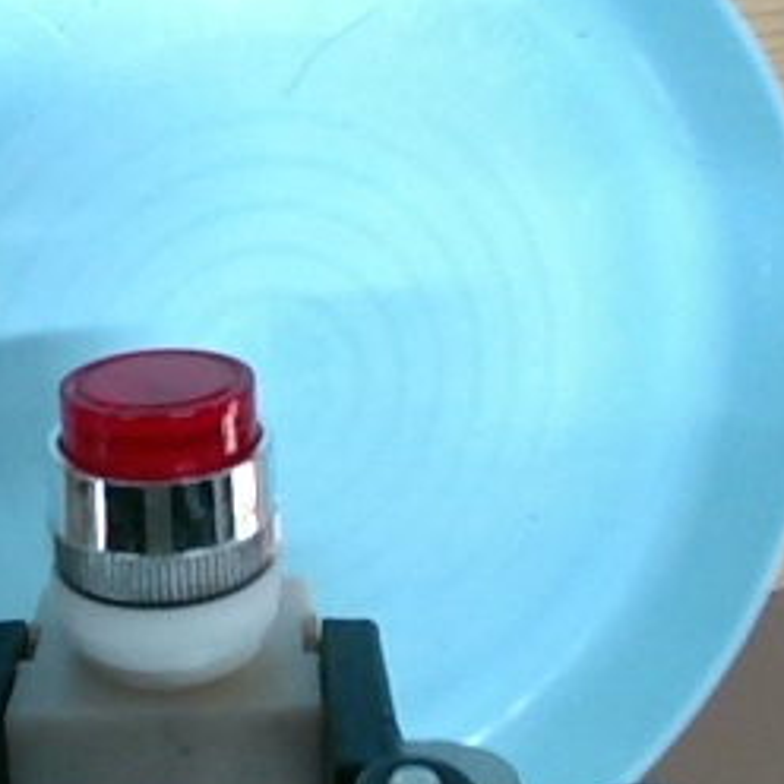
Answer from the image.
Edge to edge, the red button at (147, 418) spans 0.023 m.
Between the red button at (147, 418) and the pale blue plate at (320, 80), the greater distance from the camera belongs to the pale blue plate.
